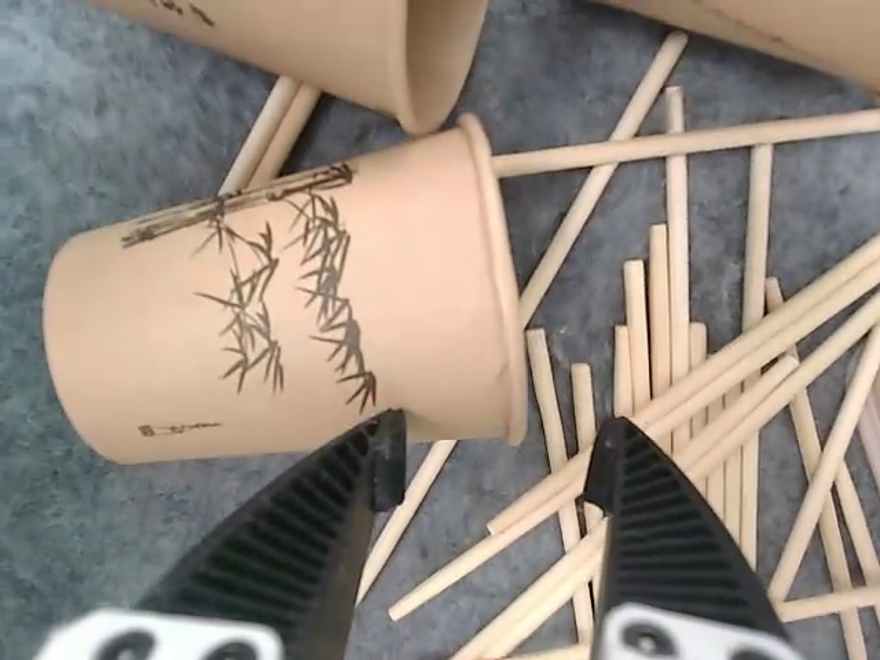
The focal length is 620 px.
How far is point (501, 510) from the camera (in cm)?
19.5
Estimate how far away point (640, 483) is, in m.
0.108
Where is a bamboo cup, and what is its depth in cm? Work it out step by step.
Pixel: (239, 323)
Opposite edges: (47, 352), (513, 275)
Apparent size = √((513 − 47)² + (352 − 275)²) = 472 px
Physical size ≈ 9.9 cm
Distance = focal length × physical size / apparent size = 620 × 9.9 / 472 = 13.0 cm
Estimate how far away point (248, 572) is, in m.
0.086
